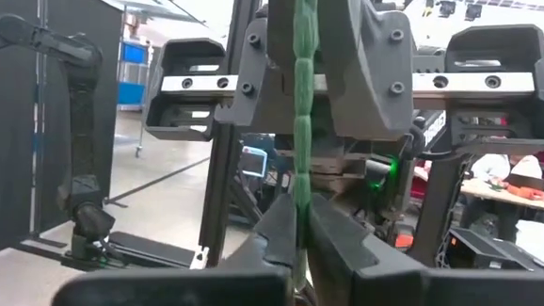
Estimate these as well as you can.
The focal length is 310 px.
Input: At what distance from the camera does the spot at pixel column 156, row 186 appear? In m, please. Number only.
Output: 3.38
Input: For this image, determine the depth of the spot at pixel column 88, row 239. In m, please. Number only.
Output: 0.55
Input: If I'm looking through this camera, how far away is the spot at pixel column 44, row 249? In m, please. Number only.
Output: 1.97
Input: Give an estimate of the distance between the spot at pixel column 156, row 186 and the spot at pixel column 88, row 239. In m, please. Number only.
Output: 2.99
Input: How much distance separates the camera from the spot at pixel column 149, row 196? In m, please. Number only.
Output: 3.07
